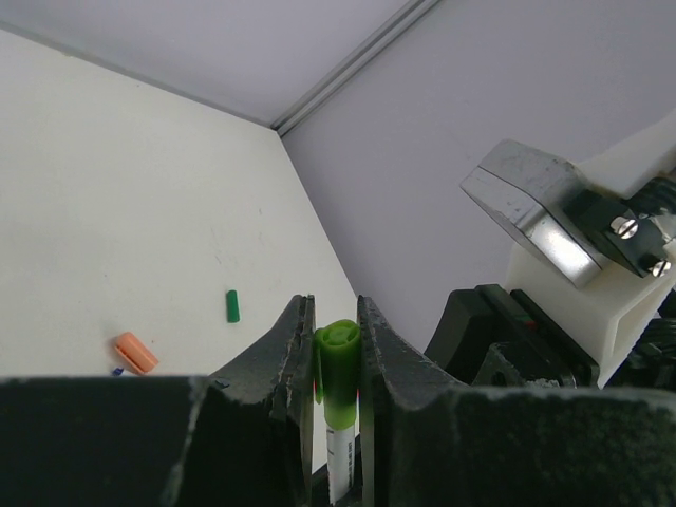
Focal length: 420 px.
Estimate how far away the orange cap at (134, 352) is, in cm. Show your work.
Real size ≈ 3.9 cm
Endpoints: (119, 336), (150, 369)
Size in the image = √((150 − 119)² + (369 − 336)²) = 45 px
Depth = focal length × real size ÷ size in the image = 420 × 3.9 ÷ 45 = 36.4 cm
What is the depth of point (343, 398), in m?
0.129
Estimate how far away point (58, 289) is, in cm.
35.2
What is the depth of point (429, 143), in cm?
73.9
